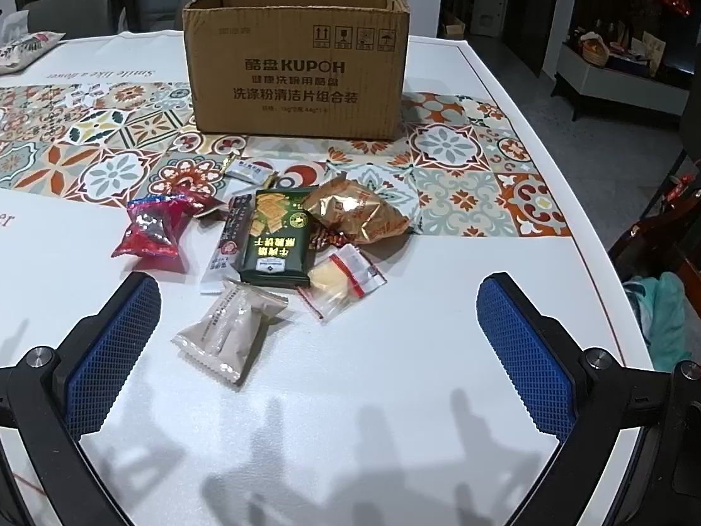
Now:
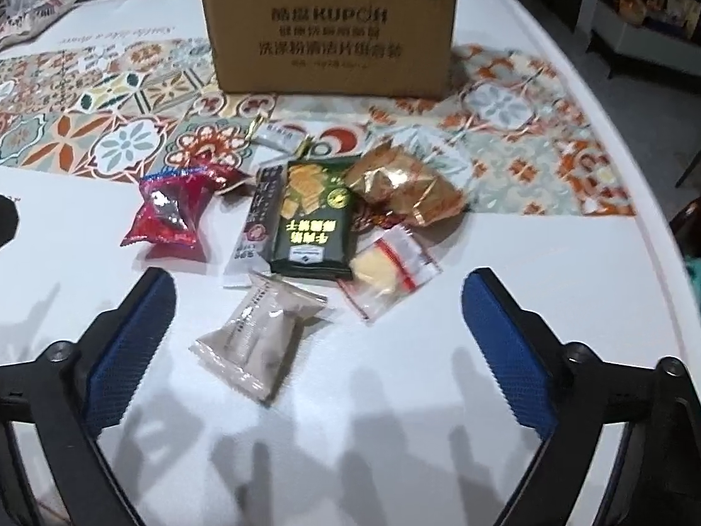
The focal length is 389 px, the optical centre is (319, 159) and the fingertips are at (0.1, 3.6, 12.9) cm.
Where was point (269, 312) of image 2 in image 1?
[239, 309]
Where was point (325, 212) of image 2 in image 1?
[287, 231]
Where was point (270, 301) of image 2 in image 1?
[240, 299]
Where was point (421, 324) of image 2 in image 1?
[372, 325]
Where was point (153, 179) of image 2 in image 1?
[139, 203]
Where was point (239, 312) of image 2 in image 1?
[213, 309]
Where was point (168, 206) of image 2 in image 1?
[153, 225]
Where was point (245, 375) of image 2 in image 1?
[218, 363]
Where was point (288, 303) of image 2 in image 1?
[255, 302]
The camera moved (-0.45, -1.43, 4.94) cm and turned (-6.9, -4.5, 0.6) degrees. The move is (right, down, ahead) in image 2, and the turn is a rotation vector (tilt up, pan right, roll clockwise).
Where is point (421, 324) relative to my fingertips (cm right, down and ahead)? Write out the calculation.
Same point in image 1: (372, 325)
Lens distortion: noticeable, but triangulation still works here
Without the rotation = (372, 325) rotated by (6.9, 4.5, -0.6) degrees = (402, 273)
Disparity in y = 273 - 324 = -51 px
Pixels from centre = 273 - 159 = 114 px
Depth = (focal length · move down - pixels from centre · move ahead) / disparity = (389 · (-1.43) - 114 · 4.94) / (-51) = (-556.27 - 563.16) / (-51) = -1119.43 / (-51) = 21.9 cm
Right of the camera ≈ 6.3 cm
Down from the camera ≈ 10.2 cm
From the fingertips = (right, down, depth) - fingertips = (6.3, 10.2, 21.9) - (0.1, 3.6, 12.9) = (6.2, 6.6, 9.0) cm
Between the fingers? no
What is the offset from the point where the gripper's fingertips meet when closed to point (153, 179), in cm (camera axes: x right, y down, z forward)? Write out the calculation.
Same point in image 1: (139, 203)
Lens distortion: too large to triangulate
Depth by eye ≈ 27.1 cm
Right of the camera ≈ -12.3 cm
Down from the camera ≈ 1.5 cm
From the fingertips = (right, down, depth) - fingertips = (-12.3, 1.5, 27.1) - (0.1, 3.6, 12.9) = (-12.4, -2.1, 14.2) cm
Between the fingers? no
